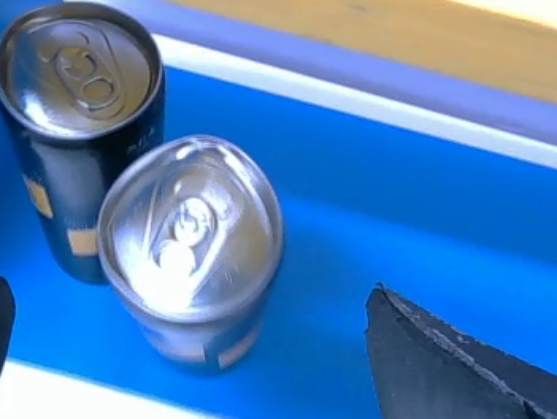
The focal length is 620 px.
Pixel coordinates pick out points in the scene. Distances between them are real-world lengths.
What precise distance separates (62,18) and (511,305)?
0.921ft

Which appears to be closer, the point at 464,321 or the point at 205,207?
the point at 205,207

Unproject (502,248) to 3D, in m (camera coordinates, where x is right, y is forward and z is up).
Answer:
(0.129, 0.376, -0.023)

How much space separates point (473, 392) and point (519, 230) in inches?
12.36

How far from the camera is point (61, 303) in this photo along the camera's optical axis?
0.997 feet

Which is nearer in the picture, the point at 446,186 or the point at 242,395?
the point at 242,395

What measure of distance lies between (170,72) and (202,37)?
35 mm

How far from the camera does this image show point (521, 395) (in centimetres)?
8.7

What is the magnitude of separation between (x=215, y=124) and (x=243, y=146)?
0.022 meters

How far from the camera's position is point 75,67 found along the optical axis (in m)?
0.196

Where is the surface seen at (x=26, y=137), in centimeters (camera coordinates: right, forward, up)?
(-8.0, 19.0, 2.3)

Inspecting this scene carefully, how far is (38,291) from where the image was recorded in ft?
0.998

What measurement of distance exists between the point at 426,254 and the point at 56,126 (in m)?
0.239

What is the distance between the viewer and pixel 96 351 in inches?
11.72

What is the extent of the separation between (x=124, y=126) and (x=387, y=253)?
8.12 inches

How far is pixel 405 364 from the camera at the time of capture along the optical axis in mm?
122

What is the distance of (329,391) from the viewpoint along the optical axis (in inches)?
12.44

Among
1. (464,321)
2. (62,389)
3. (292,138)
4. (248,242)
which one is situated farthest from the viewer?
(292,138)

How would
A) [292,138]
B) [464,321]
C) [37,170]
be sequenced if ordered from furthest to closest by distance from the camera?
[292,138]
[464,321]
[37,170]

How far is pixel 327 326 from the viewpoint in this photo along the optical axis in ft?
1.086

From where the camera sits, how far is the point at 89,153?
7.61 inches

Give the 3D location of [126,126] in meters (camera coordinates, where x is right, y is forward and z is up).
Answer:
(-0.048, 0.192, 0.026)
